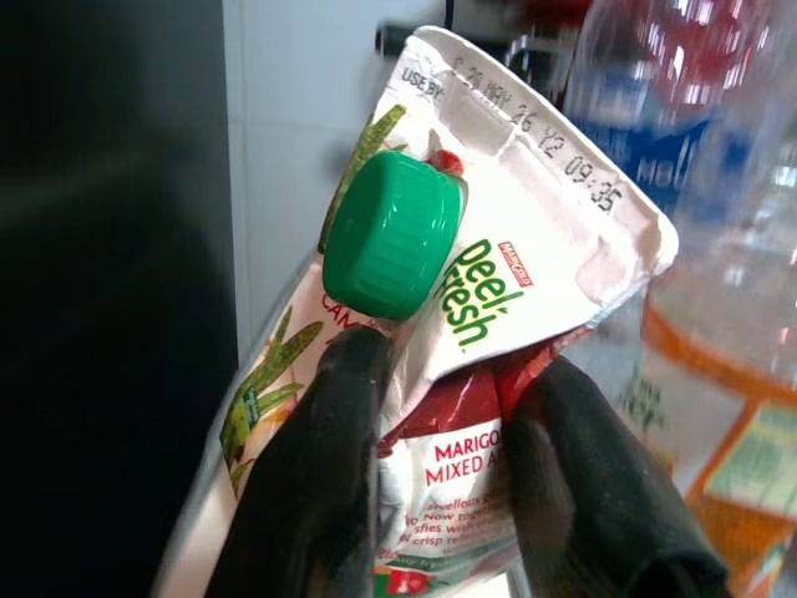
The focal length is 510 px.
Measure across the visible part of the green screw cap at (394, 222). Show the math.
True size ≈ 3.0 cm
Edge pixels: (355, 309), (423, 162)
Size in the image = √((423 − 355)² + (309 − 162)²) = 162 px
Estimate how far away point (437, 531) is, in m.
0.08
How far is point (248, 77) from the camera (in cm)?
51.8
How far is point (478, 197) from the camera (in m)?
0.09
